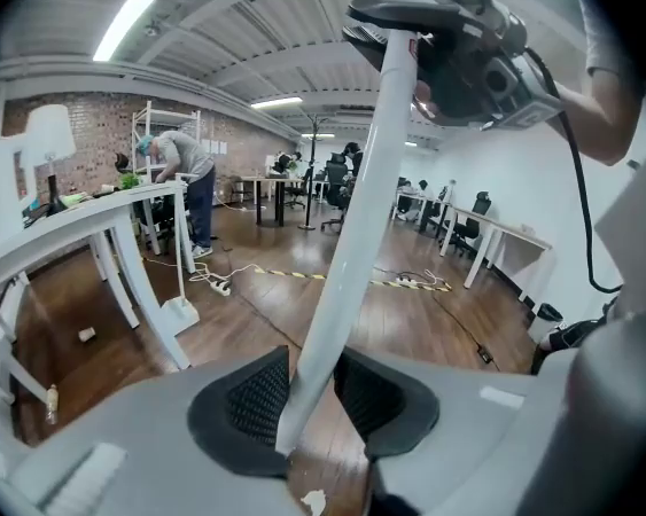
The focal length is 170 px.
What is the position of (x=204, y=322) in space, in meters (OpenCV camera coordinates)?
(-0.695, 0.386, 0.849)

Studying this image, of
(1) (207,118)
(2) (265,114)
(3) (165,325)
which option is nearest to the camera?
(3) (165,325)

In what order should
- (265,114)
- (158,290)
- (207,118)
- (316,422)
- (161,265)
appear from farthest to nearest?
(265,114)
(207,118)
(161,265)
(158,290)
(316,422)

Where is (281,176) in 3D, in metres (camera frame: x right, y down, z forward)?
(-0.629, -1.294, 2.520)

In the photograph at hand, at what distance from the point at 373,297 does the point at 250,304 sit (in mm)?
908

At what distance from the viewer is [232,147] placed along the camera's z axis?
12.336 ft

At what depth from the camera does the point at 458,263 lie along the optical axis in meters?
2.24

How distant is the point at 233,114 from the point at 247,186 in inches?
81.49

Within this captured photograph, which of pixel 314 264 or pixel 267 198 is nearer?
pixel 314 264

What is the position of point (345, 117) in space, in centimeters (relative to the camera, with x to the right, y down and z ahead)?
(77.5, -427.7, 446.1)

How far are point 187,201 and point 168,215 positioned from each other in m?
0.49

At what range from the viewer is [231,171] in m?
3.95

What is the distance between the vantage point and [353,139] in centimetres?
504.9

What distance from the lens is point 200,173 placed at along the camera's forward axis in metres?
1.26

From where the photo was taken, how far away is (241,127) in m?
3.83

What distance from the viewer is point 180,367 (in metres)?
0.54

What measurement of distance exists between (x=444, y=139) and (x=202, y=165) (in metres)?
6.13

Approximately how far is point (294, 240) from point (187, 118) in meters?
2.90

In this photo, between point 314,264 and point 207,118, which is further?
point 207,118

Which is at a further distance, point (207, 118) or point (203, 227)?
point (207, 118)

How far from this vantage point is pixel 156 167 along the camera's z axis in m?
1.73

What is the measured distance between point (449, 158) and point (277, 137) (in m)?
5.68

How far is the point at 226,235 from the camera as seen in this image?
2.12 m
